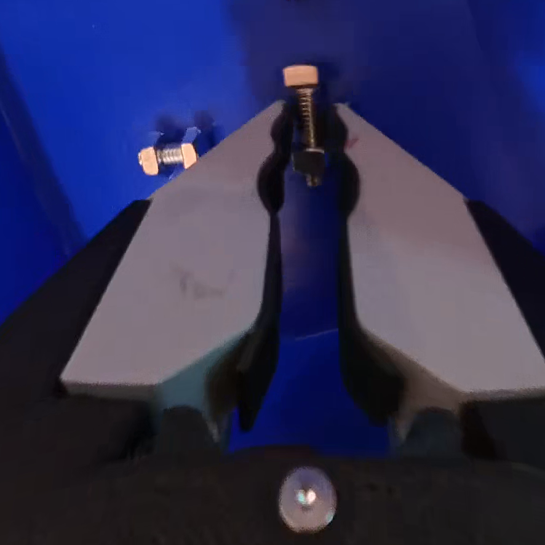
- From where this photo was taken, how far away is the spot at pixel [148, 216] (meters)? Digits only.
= 0.09
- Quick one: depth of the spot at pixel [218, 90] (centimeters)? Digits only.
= 15
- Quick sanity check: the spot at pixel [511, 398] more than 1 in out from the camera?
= Yes.
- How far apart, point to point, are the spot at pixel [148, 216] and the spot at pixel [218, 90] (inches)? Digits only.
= 3
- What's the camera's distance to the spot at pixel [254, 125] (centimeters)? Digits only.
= 12
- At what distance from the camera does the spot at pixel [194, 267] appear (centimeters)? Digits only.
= 8
